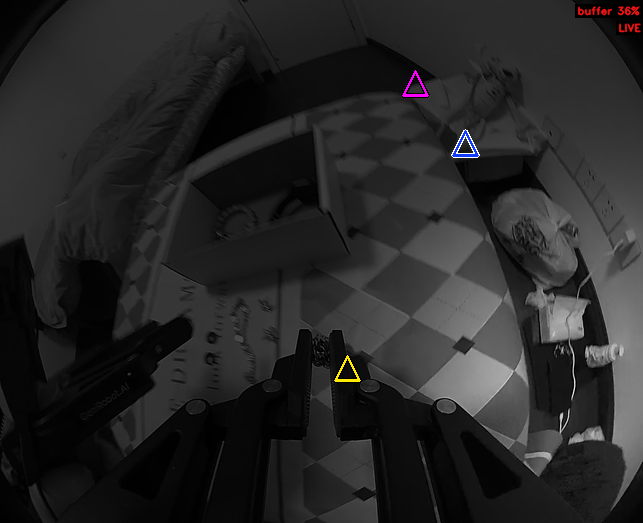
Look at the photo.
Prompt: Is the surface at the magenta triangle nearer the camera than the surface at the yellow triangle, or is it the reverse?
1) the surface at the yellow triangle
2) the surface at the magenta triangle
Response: 1

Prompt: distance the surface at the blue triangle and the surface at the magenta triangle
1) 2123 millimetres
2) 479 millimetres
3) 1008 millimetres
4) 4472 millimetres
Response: 3

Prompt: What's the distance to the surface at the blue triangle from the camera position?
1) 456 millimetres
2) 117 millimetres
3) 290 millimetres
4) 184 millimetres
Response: 1

